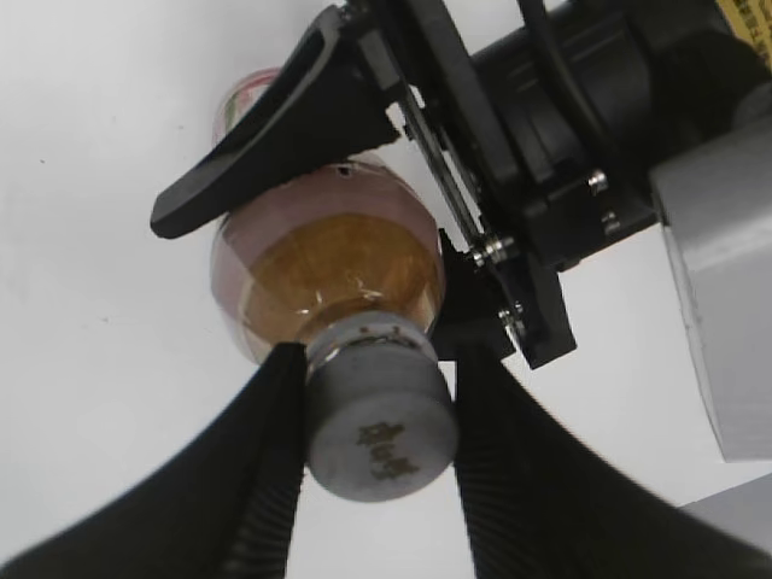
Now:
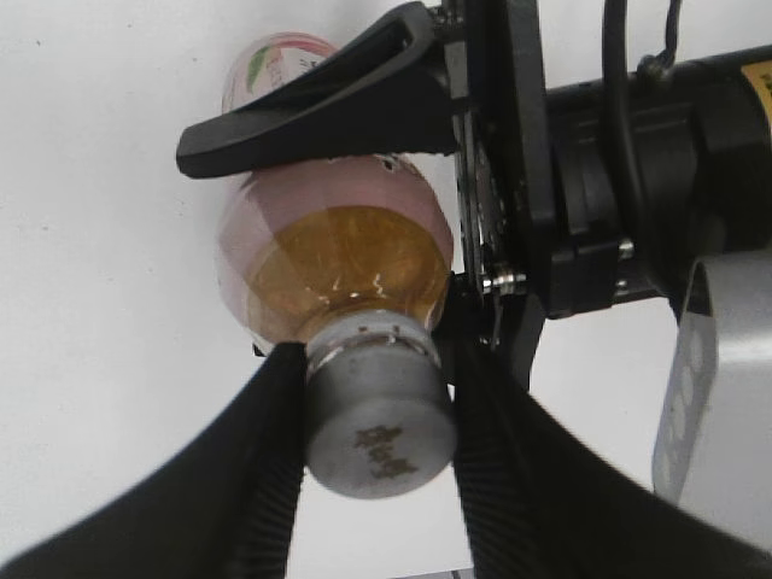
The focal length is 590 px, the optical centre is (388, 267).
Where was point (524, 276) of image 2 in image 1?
[511, 239]
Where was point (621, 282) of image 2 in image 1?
[610, 215]
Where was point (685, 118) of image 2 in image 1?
[624, 29]
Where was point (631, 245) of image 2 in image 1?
[602, 176]
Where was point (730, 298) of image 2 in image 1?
[682, 203]
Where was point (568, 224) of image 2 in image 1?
[532, 174]
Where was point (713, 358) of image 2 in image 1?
[684, 270]
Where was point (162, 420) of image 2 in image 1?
hidden
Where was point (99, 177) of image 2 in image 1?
[132, 259]
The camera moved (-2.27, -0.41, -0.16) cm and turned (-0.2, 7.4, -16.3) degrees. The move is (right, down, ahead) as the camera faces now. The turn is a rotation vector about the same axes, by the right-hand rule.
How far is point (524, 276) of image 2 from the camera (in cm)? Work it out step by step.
Match in image 1: (511, 239)
Lens distortion: small
Corrected for the turn = (511, 239) rotated by (0.2, -7.4, 16.3) degrees = (437, 262)
Disparity in x = 437 - 524 = -87 px
Pixels from centre = 437 - 388 = 49 px
Depth = (focal length · move right - pixels from centre · move ahead) / disparity = (590 · (-2.27) - 49 · (-0.16)) / (-87) = (-1339.3 - (-7.84)) / (-87) = -1331.46 / (-87) = 15.3 cm
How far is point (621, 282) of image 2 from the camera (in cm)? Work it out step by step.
Match in image 1: (610, 215)
Lens distortion: small
Corrected for the turn = (610, 215) rotated by (0.2, -7.4, 16.3) degrees = (533, 266)
Disparity in x = 533 - 621 = -88 px
Pixels from centre = 533 - 388 = 145 px
Depth = (focal length · move right - pixels from centre · move ahead) / disparity = (590 · (-2.27) - 145 · (-0.16)) / (-88) = (-1339.3 - (-23.2)) / (-88) = -1316.1 / (-88) = 15.0 cm
